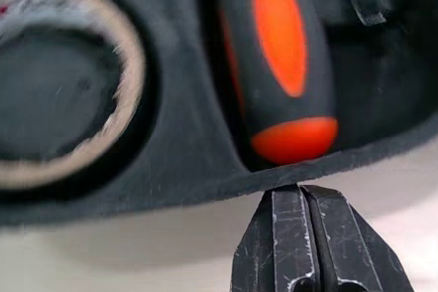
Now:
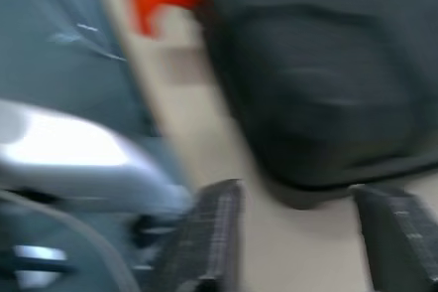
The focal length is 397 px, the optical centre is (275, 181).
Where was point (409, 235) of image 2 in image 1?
on the gripper
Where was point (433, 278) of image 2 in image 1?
on the gripper
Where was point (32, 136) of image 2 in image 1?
out of view
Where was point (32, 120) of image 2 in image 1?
out of view
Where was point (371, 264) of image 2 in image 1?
on the gripper
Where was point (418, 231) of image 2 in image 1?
on the gripper
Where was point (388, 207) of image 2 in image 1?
on the gripper
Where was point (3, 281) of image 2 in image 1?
out of view
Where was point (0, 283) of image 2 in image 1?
out of view
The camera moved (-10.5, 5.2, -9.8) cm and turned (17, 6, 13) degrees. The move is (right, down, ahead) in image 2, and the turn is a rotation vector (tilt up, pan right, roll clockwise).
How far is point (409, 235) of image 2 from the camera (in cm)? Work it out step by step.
Match in image 1: it moves with the camera, so can't triangulate
Estimated depth ≈ 7.6 cm
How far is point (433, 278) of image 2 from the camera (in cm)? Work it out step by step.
Match in image 1: it moves with the camera, so can't triangulate
Estimated depth ≈ 6.9 cm
